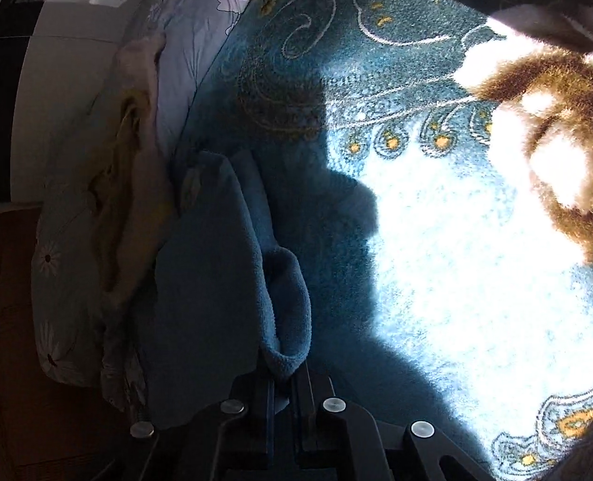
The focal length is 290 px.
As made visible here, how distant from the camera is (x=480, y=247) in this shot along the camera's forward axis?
0.368ft

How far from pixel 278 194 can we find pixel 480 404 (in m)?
0.189

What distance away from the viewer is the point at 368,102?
0.516 feet

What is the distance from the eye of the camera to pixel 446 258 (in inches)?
4.91

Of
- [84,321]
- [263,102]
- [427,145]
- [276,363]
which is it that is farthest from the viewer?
[84,321]

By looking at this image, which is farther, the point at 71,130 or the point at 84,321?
the point at 71,130

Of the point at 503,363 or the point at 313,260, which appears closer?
the point at 503,363

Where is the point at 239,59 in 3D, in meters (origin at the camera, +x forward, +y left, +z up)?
(0.258, 0.056, 0.195)

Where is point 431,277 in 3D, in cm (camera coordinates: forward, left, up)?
(13.0, -6.7, -1.7)

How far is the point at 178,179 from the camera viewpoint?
34.8 cm

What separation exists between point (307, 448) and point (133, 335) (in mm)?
611

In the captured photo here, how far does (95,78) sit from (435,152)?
1.425m

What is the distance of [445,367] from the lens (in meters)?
0.119

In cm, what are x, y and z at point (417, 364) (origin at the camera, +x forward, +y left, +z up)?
(13.0, -6.4, -6.2)

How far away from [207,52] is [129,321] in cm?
55.4

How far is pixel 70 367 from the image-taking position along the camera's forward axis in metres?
0.563

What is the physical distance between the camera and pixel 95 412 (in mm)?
642

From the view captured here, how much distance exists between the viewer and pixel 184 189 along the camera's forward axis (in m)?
0.331

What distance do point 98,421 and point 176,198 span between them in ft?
2.758

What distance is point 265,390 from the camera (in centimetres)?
8.5

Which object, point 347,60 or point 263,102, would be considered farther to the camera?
point 263,102

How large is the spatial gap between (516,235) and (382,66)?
121 millimetres

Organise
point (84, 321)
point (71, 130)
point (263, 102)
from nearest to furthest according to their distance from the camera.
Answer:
point (263, 102) < point (84, 321) < point (71, 130)
